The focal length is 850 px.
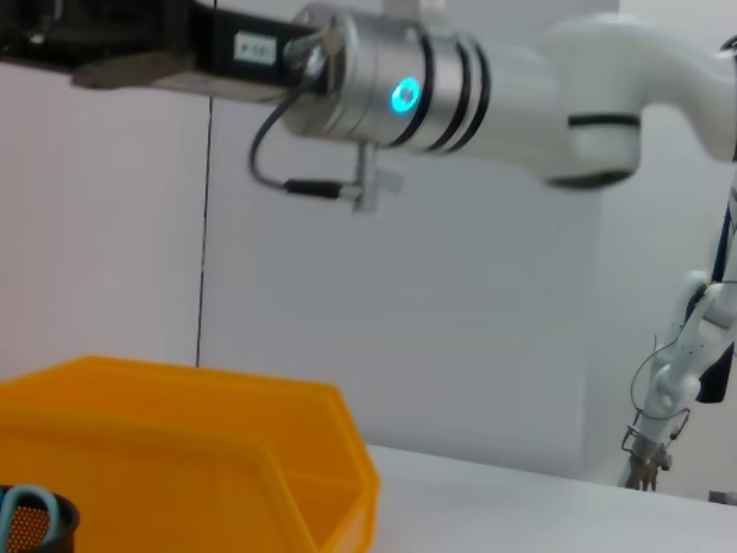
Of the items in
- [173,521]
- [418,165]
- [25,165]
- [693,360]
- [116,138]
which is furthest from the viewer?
[693,360]

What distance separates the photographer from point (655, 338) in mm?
2263

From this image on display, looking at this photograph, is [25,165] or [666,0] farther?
[666,0]

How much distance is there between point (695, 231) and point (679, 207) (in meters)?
0.072

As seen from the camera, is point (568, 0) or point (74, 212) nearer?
point (74, 212)

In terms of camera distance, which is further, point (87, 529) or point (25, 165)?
point (25, 165)

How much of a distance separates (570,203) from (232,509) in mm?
493

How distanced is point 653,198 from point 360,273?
1567 mm

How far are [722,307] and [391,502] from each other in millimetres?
1314

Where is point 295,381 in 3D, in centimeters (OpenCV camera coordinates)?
(-4.8, 6.9, 55.5)

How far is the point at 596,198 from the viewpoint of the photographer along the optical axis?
2.626 feet

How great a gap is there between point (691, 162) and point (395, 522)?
1.797 metres

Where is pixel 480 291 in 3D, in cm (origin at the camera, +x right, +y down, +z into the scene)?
(10.9, 1.4, 83.3)

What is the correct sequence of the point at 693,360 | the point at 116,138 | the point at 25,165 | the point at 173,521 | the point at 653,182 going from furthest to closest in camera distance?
the point at 653,182, the point at 693,360, the point at 116,138, the point at 25,165, the point at 173,521

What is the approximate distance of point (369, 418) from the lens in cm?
87.1

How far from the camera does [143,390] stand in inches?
22.48

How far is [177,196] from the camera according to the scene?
842 mm

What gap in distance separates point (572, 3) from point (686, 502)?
17.83 inches

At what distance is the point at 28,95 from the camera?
61.8cm

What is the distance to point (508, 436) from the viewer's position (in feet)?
2.734

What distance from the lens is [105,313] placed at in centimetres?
73.6

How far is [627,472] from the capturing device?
197.1 cm

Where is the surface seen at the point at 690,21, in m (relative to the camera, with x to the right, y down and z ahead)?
(0.861, -0.685, 2.337)
